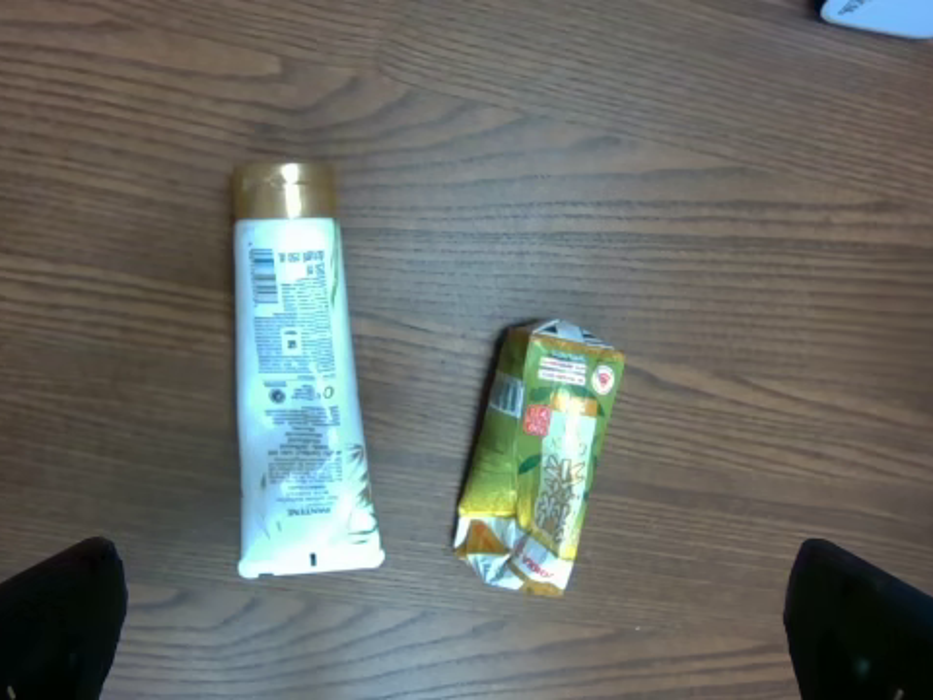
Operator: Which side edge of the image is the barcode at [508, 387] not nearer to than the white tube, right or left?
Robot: left
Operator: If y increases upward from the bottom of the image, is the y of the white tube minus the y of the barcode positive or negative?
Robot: negative
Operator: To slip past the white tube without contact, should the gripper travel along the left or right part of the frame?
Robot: right
